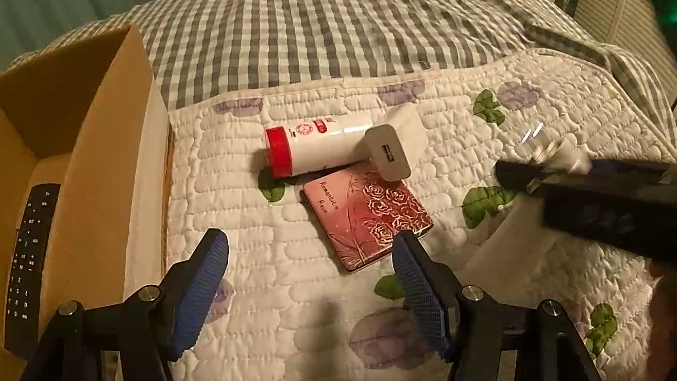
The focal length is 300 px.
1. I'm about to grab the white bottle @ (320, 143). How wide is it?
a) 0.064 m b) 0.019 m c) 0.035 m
c
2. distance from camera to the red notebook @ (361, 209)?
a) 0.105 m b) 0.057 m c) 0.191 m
c
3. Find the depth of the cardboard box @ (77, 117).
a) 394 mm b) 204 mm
b
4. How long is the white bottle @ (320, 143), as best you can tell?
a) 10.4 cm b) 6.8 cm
b
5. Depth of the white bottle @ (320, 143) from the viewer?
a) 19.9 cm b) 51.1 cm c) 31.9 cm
a
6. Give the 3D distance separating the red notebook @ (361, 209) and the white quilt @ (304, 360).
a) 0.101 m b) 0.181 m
a
